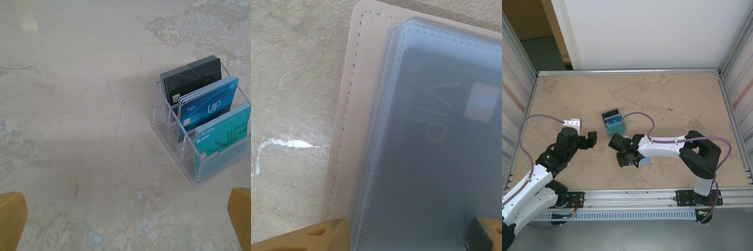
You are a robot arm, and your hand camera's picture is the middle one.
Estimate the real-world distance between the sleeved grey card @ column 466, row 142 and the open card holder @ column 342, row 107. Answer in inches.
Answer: Approximately 1.7 in.
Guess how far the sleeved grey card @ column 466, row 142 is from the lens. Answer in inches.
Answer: 3.3 in from the camera.
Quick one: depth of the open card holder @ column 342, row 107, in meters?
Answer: About 0.097 m from the camera.
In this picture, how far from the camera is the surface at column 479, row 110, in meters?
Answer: Roughly 0.082 m from the viewpoint.
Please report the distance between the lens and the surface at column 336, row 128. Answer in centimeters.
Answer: It's 9.9 cm away.
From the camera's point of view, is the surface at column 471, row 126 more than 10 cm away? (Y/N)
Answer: N
